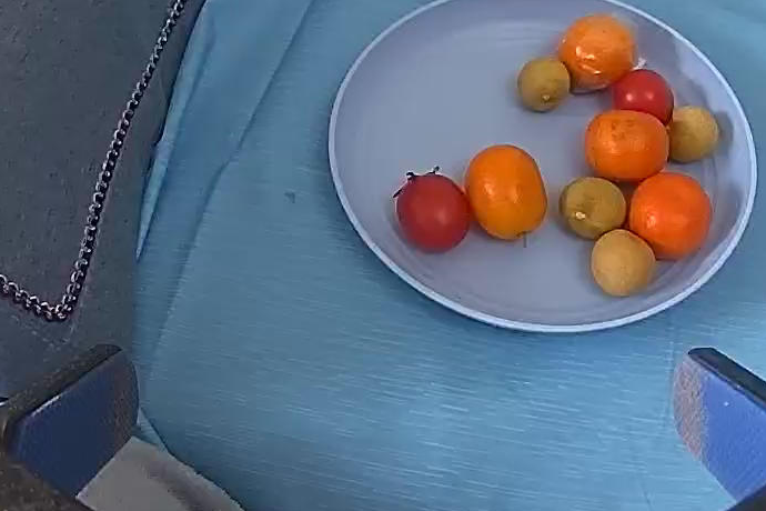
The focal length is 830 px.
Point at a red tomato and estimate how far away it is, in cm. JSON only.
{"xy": [431, 207], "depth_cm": 34.9}
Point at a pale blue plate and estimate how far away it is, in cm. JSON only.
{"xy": [424, 97], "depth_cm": 40.4}
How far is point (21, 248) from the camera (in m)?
0.283
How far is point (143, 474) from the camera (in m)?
0.274
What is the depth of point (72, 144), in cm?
32.2
